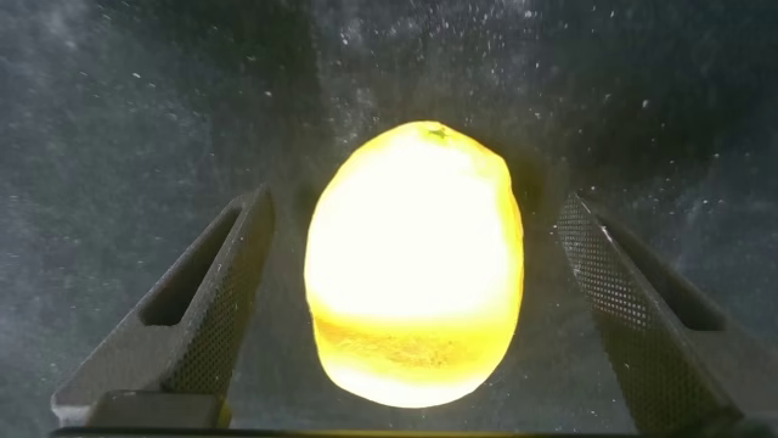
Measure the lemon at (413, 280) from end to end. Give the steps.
Actual size: about 7.5 cm
Endpoints: (413, 122), (413, 406)
Size in the image = 406 - 122 = 284 px
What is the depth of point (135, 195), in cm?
13.8
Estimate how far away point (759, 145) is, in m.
0.114
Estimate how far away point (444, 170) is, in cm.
8.6
